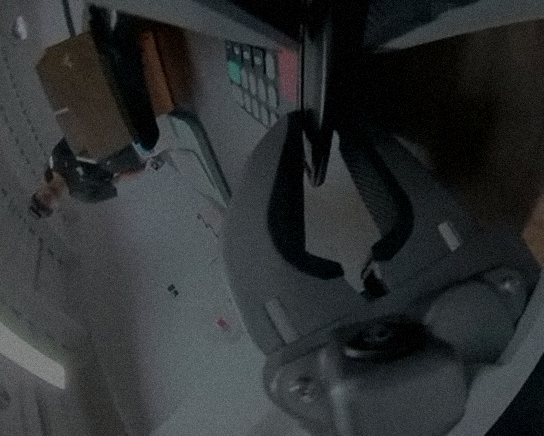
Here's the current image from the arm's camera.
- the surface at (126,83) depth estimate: 32 centimeters
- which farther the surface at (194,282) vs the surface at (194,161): The surface at (194,282)
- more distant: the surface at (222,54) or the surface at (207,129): The surface at (207,129)
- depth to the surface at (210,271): 305 centimeters
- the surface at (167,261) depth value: 333 centimeters
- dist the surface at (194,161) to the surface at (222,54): 29 centimeters
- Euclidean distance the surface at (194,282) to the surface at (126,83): 294 centimeters
